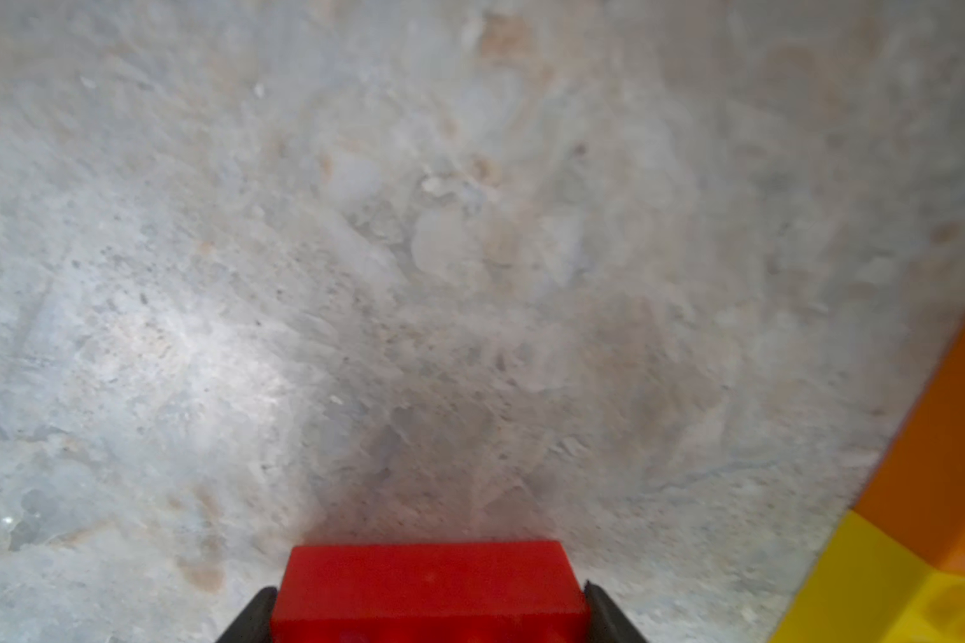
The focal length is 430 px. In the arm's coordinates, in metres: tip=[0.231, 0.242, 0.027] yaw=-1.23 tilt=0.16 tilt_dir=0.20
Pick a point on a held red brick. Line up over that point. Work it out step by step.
Held red brick: at (426, 625)
Where the gripper would land: (427, 602)
Offset right in the picture ≈ -0.001 m
Offset up in the picture ≈ 0.007 m (measured parallel to the ground, though from here the point appears below the landing spot)
Picture right, in the arm's axes = (cos(yaw), sin(yaw)) = (cos(-1.23), sin(-1.23)) = (0.334, -0.942)
Picture up, in the arm's axes = (-sin(yaw), cos(yaw)) = (0.942, 0.334)
Move = offset right · picture right + offset up · picture up = -0.001 · (0.334, -0.942) + 0.007 · (0.942, 0.334) = (0.006, 0.003) m
New position = tip + move = (0.231, 0.242) + (0.006, 0.003) = (0.237, 0.245) m
Distance to move = √(0.006² + 0.003²) = 0.007 m
Already lined up (within 0.02 m)? 0.007 < 0.02, so yes
